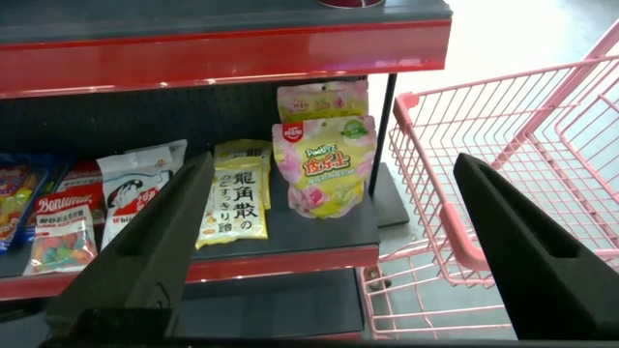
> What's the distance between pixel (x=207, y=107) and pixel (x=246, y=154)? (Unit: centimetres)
approx. 12.6 centimetres
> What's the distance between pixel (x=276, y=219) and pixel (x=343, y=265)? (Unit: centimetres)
approx. 15.3 centimetres
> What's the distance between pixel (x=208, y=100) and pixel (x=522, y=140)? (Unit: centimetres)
approx. 68.6 centimetres
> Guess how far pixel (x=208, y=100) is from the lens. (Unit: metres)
approx. 0.650 metres
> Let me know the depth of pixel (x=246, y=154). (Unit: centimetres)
approx. 69.7 centimetres
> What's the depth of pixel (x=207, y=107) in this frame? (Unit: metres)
approx. 0.665 metres
